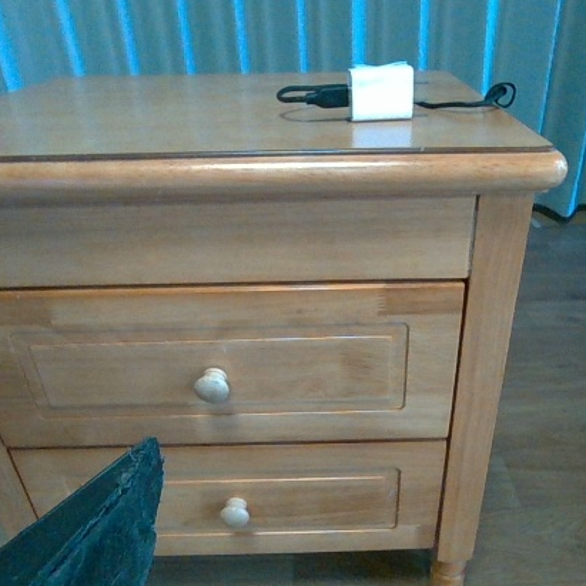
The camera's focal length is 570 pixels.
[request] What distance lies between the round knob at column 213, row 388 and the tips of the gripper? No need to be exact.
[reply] 13 in.
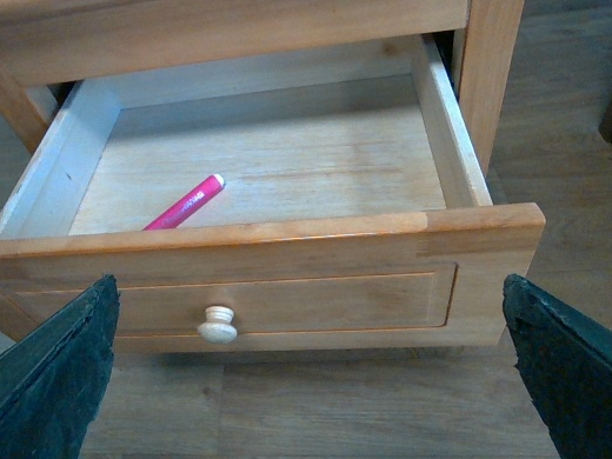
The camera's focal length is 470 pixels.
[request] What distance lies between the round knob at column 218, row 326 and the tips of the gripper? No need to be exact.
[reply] 8 in.
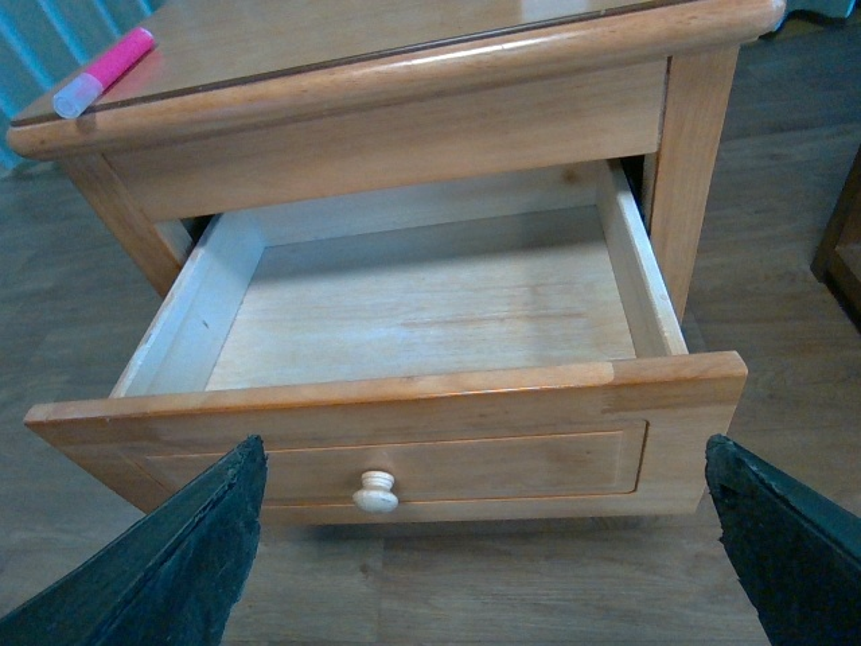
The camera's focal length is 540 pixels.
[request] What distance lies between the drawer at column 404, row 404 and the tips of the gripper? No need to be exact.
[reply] 6 in.
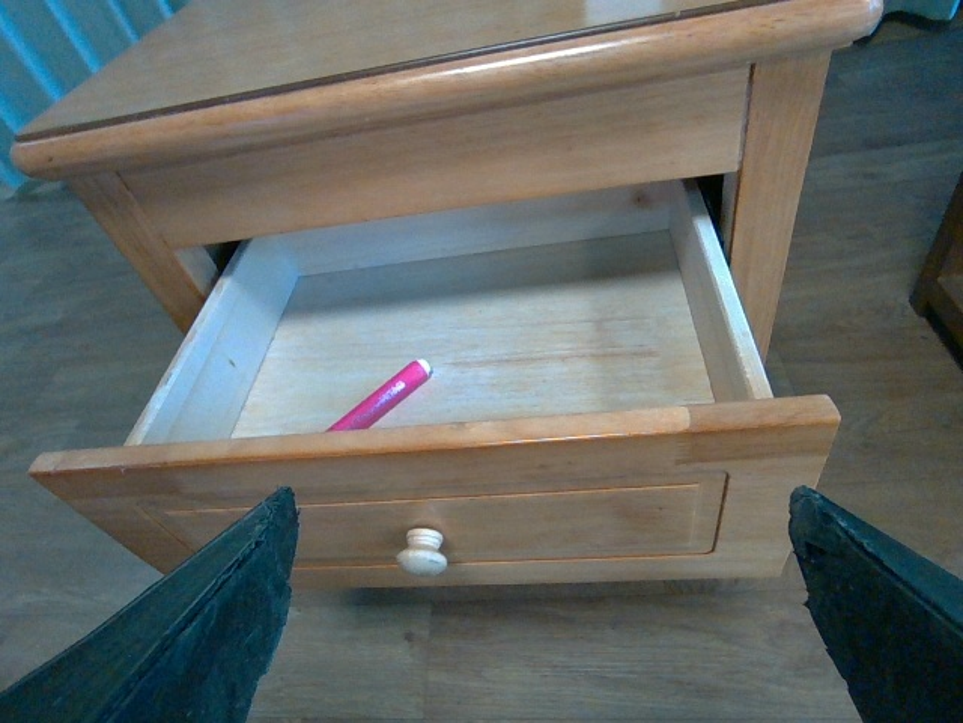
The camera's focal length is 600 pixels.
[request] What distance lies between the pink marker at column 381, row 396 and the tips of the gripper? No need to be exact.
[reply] 13 in.
